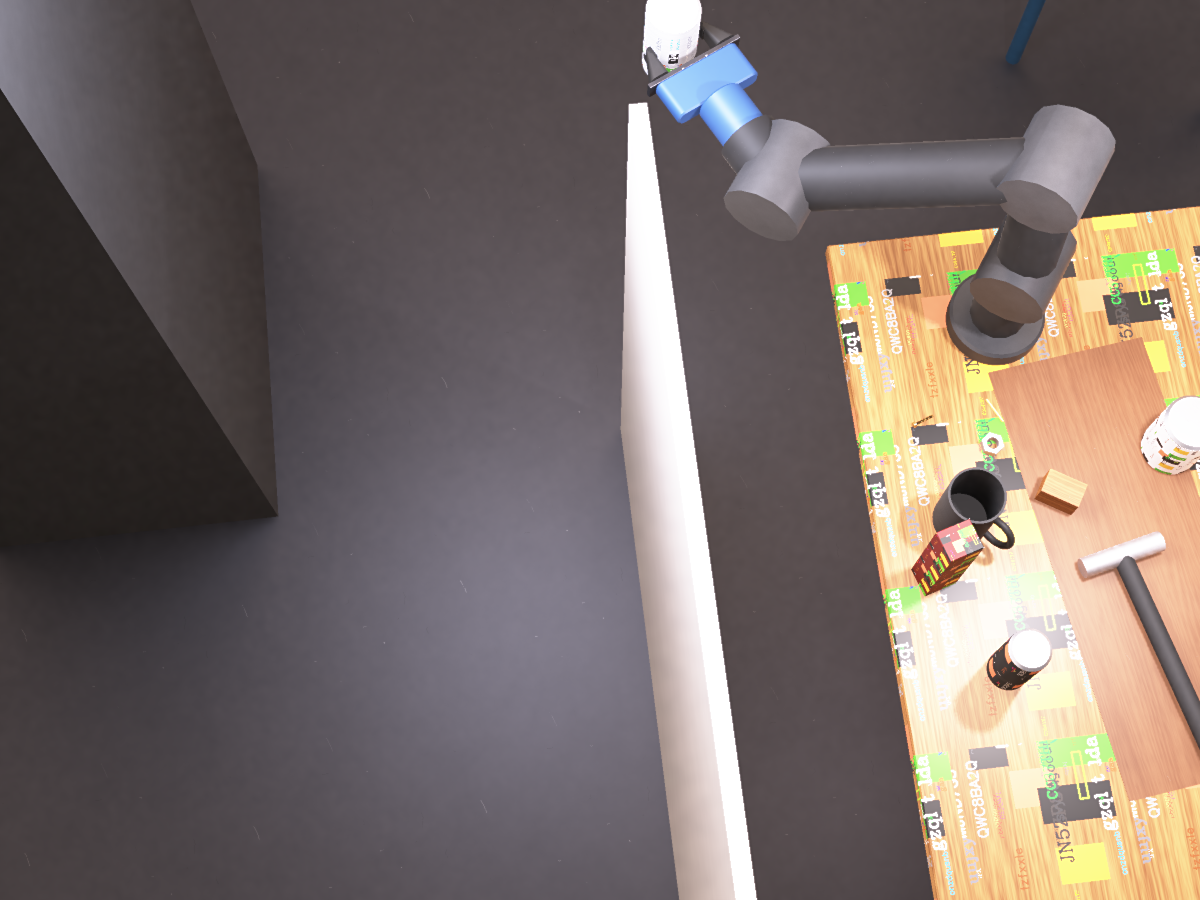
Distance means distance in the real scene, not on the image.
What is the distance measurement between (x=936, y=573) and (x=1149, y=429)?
37.2 cm

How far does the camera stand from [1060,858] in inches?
84.62

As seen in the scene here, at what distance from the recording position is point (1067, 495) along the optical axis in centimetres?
225.2

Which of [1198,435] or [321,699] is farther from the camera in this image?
[321,699]

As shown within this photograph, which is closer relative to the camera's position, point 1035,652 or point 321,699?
point 1035,652

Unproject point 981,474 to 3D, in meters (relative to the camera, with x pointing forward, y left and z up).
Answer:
(2.204, -0.480, -0.031)

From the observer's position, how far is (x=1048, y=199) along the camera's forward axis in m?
1.92

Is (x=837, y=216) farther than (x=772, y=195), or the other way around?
(x=837, y=216)

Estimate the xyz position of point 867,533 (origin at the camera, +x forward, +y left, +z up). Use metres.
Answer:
(3.027, -0.463, -0.144)

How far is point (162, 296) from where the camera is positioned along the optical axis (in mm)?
2268

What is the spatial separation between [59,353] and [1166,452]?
56.10 inches

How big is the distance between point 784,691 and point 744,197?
115.4 cm

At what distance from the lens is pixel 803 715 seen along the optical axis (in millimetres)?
2930

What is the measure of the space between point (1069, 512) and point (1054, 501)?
0.094 feet

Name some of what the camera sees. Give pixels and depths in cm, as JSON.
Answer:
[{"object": "nut", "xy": [996, 440], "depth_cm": 230.8}, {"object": "can", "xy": [1019, 659], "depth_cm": 209.0}]

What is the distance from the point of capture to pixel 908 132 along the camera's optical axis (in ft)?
10.71

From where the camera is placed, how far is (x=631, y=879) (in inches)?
112.11

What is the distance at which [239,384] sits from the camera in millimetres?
2784
